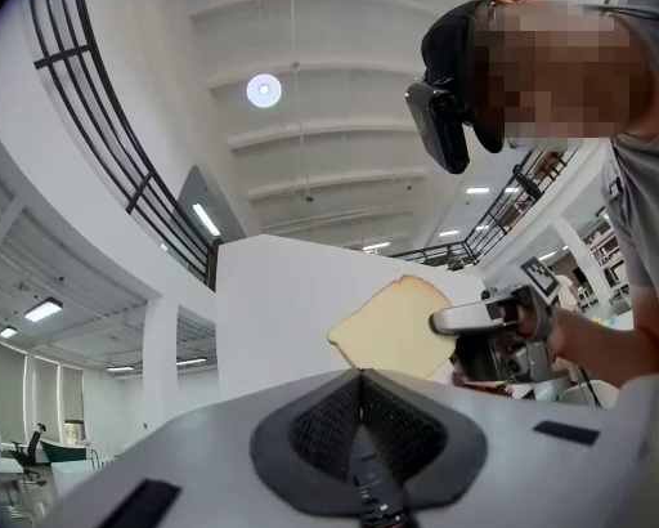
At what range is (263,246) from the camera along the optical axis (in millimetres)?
3081

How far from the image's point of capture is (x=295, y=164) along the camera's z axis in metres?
4.997

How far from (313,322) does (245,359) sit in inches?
38.77

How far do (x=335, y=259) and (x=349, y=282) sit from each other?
43.1 centimetres

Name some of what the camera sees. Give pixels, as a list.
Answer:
- bread [393,326]

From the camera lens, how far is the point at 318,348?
2268 mm

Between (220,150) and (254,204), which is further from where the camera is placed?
(254,204)

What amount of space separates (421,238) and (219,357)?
8810mm

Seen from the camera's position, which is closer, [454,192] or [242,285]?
[242,285]

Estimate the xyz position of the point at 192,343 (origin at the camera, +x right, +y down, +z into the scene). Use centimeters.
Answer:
(-285.5, 156.5, 345.9)

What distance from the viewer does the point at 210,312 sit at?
239.0cm

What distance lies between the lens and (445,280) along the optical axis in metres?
2.685

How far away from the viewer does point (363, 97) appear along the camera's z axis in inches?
151.77

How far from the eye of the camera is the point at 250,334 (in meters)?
2.373

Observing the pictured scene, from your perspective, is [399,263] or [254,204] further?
[254,204]

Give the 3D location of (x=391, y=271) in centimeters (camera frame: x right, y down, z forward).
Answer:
(92.2, 10.0, 278.5)

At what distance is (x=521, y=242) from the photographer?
3.240 metres

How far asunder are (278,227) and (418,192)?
5.133 m
